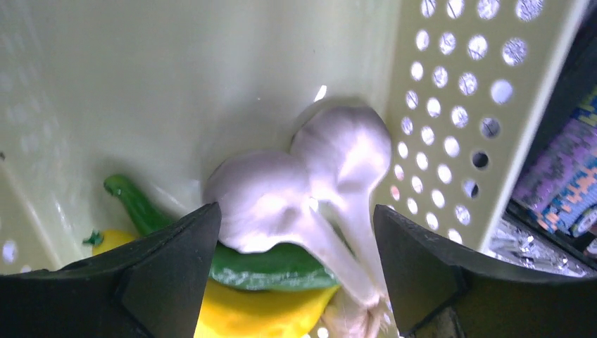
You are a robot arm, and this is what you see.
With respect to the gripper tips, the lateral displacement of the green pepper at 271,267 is 1.5 cm left.
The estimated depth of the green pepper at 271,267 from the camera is 17.7 cm.
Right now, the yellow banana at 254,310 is 8.3 cm from the gripper tips.
